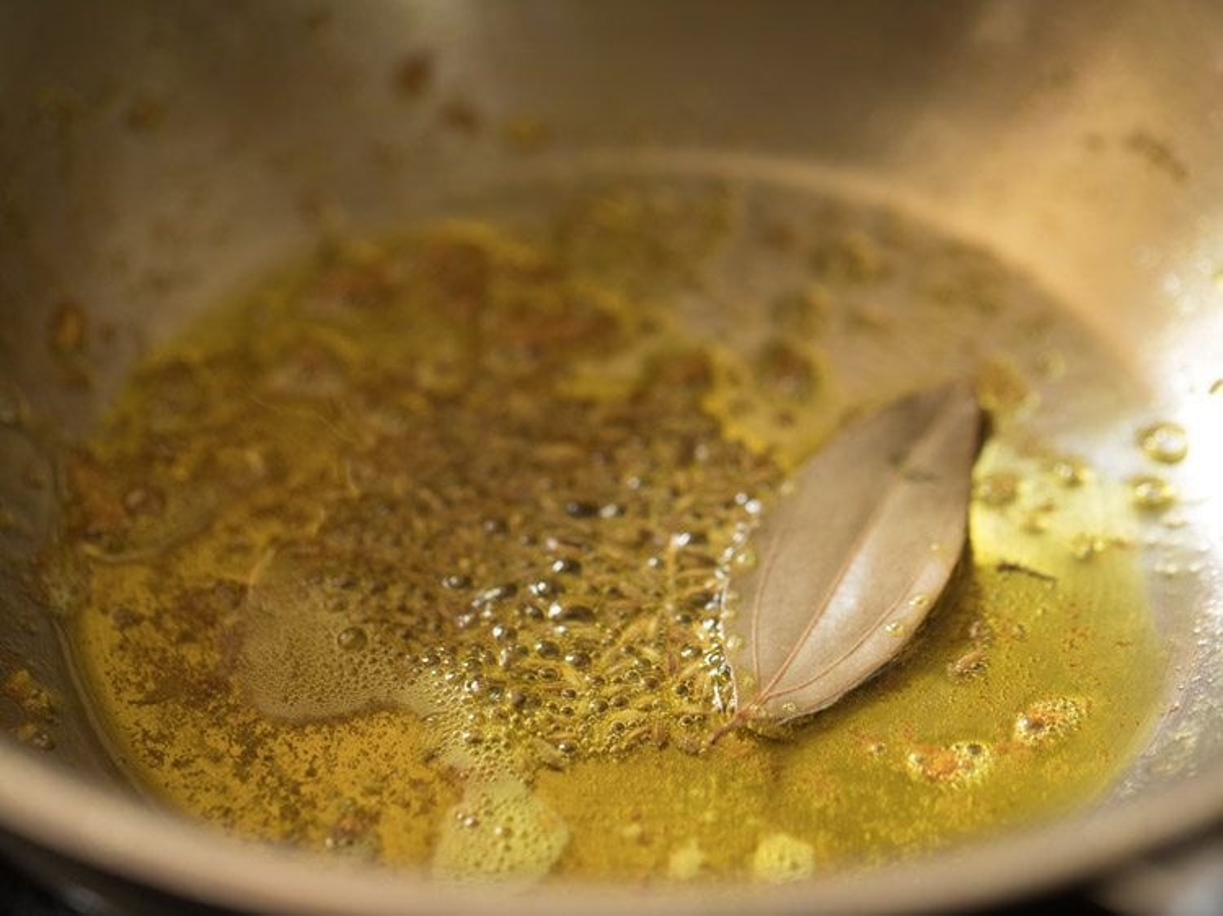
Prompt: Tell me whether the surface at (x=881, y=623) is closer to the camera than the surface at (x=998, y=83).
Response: yes

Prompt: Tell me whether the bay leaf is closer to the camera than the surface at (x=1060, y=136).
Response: yes

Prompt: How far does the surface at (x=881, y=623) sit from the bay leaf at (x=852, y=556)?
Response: 0.013 m

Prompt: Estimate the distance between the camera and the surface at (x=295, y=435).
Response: 0.308 m

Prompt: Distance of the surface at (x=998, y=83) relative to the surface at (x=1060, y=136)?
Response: 0.013 m

